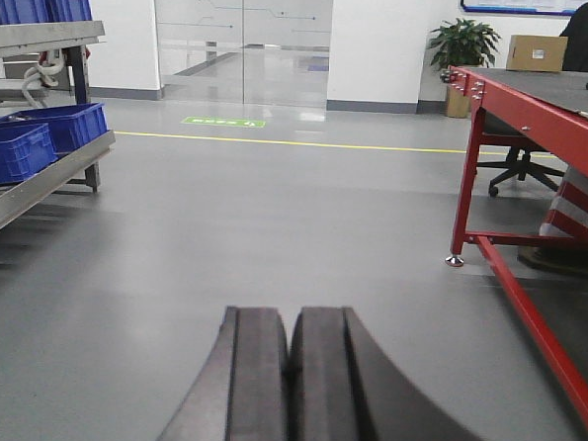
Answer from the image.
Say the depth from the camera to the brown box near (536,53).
2.18 m.
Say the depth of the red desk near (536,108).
1.41 m.
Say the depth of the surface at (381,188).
2.97 m.
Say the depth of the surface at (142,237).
2.24 m.
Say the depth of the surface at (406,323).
1.71 m.
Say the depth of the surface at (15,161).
1.84 m.
